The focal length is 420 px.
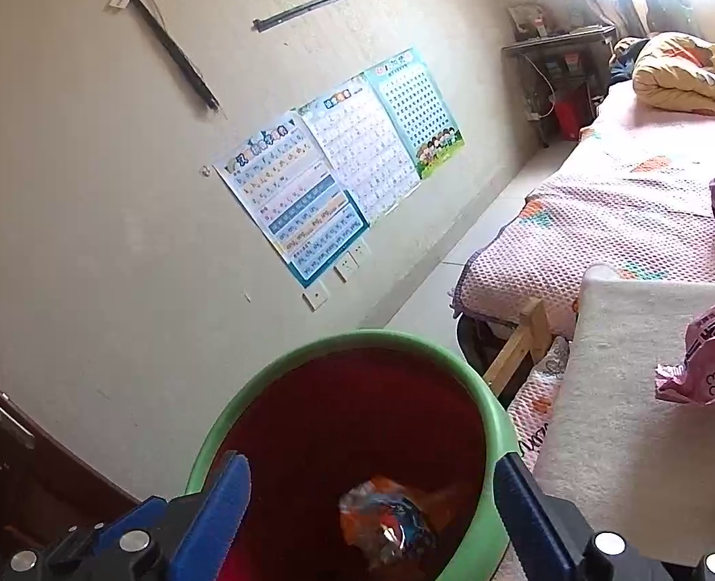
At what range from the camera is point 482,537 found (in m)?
0.149

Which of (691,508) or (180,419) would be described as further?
(180,419)

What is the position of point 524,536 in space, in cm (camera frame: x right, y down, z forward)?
(3.8, 5.5, 7.7)

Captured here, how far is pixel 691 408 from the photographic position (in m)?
0.183

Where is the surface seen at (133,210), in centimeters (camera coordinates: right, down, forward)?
(-70.7, -27.6, 117.5)

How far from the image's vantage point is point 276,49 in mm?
1388

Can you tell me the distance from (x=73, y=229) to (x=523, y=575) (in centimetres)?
136.0

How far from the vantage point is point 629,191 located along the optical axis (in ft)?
2.995

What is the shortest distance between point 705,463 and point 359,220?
1.612 meters

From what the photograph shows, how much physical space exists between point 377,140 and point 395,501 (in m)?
1.663

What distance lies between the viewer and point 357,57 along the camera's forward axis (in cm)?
161.2

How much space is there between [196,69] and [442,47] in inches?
51.76

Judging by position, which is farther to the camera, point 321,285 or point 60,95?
point 321,285

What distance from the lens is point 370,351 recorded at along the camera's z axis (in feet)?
0.984

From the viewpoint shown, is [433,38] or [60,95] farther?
[433,38]

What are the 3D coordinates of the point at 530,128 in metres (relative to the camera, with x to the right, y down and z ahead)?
(1.125, -1.113, 2.458)

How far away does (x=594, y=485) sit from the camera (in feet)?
0.610

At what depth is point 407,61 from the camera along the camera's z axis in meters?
1.781

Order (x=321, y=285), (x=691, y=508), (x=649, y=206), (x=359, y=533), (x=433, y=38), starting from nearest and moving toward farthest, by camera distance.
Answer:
(x=691, y=508) < (x=359, y=533) < (x=649, y=206) < (x=321, y=285) < (x=433, y=38)

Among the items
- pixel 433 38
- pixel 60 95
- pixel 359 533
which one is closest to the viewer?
pixel 359 533

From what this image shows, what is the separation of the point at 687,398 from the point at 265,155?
1.467m

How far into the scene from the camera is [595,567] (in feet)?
0.188

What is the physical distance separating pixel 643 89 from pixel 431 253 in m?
1.254
